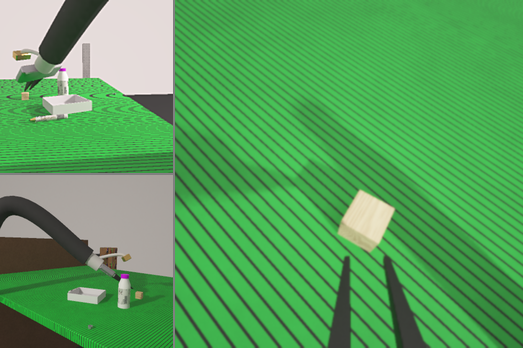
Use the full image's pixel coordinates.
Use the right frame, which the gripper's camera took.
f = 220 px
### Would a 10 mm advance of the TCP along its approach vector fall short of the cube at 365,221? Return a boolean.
true

